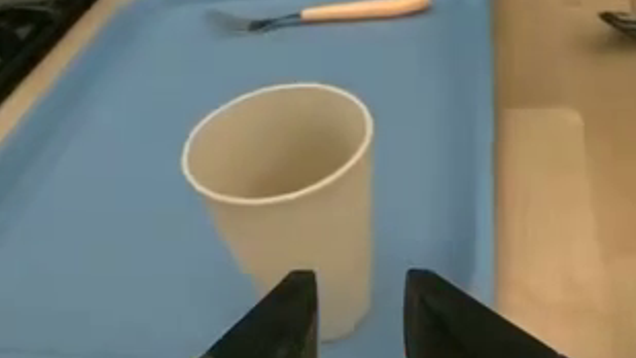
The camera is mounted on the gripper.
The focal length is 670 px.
The depth of the spot at pixel column 71, row 114 is 22.3 inches.
The depth of the spot at pixel column 449, row 186 is 16.2 inches.
The depth of the spot at pixel column 472, row 40 is 20.1 inches.
The depth of the spot at pixel column 260, row 48 is 23.6 inches.
